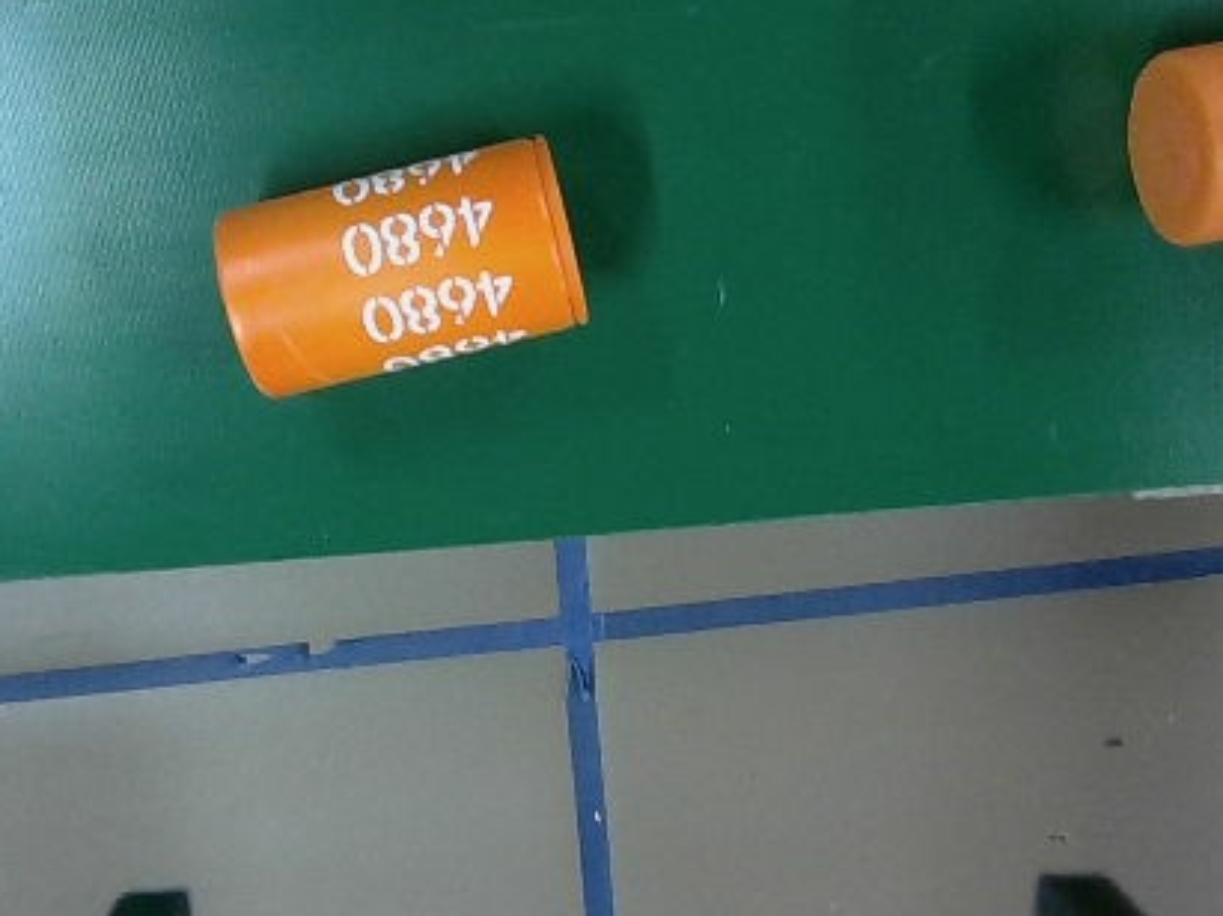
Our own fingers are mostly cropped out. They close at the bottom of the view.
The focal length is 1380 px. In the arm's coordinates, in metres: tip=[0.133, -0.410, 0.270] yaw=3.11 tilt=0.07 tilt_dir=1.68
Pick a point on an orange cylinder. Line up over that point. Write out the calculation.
Orange cylinder: at (394, 269)
Spot straight below the gripper: (542, 497)
Error right in the image ≈ -0.034 m
Error up in the image ≈ 0.063 m
Image right, in the arm's axes = (cos(yaw), sin(yaw)) = (cos(3.11), sin(3.11)) = (-1.000, 0.032)
Image up, in the arm's axes = (-sin(yaw), cos(yaw)) = (-0.032, -1.000)
Move = error right × image right + error up × image up = -0.034 × (-1.000, 0.032) + 0.063 × (-0.032, -1.000) = (0.032, -0.064) m
Goal = tip + move = (0.133, -0.410) + (0.032, -0.064) = (0.165, -0.474) m
Length of the move = √(0.032² + (-0.064)²) = 0.072 m
Lined up to begin with (within 0.02 m)? 0.072 ≥ 0.02, so no
